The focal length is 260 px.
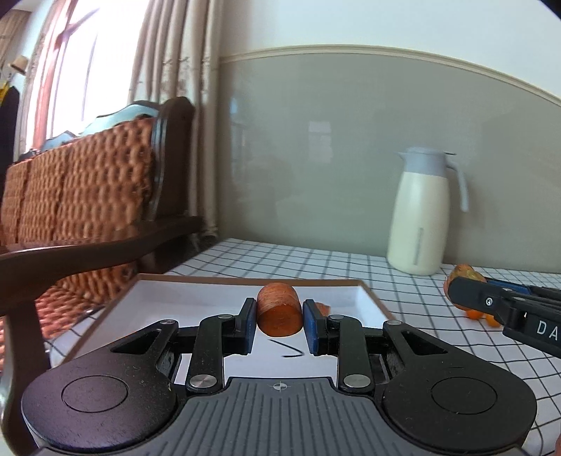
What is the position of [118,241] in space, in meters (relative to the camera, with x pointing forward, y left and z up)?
(0.418, 0.299, 0.000)

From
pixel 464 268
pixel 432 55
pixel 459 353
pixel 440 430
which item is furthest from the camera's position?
pixel 432 55

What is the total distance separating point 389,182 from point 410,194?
0.430ft

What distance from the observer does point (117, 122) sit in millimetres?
655

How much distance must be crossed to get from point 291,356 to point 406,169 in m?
0.455

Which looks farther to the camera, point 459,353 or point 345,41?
point 345,41

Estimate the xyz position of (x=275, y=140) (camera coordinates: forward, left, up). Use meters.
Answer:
(0.678, 0.013, 0.276)

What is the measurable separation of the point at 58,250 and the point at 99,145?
52.5 cm

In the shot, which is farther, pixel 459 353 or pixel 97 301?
pixel 97 301

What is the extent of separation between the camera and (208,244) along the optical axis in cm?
75.7

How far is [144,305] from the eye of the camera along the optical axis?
1.094 feet

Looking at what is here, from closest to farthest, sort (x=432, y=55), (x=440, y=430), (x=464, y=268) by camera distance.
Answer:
(x=440, y=430)
(x=464, y=268)
(x=432, y=55)

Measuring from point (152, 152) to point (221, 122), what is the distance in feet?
0.755

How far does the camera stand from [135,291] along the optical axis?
1.064ft

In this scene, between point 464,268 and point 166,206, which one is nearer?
point 464,268

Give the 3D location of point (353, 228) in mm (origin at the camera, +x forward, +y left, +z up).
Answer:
(670, -190, 34)

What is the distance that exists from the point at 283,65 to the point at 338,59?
15.4 centimetres

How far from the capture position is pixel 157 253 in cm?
57.1

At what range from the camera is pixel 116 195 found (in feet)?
1.949

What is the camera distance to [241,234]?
76.6 centimetres

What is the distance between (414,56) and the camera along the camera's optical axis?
512mm

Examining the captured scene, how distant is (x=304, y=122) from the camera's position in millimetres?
645

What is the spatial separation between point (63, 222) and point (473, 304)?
102.9cm
